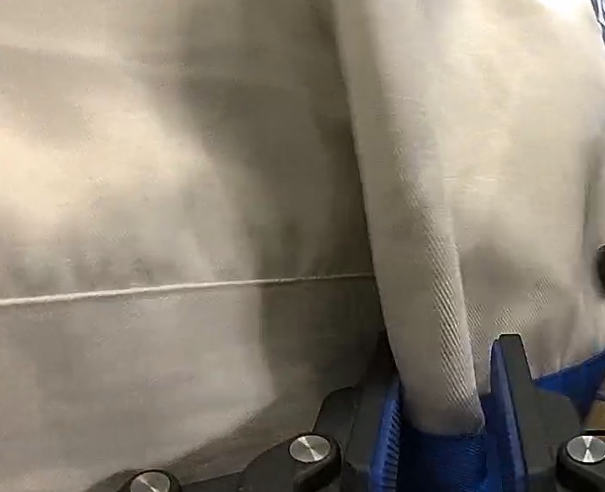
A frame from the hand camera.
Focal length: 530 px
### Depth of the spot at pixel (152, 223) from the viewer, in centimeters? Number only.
9.3

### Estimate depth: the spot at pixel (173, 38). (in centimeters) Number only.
9.8

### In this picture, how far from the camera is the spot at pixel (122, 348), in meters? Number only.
0.085

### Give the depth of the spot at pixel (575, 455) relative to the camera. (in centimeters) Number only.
7.2

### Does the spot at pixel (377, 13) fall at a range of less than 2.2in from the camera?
no

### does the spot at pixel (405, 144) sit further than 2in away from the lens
yes

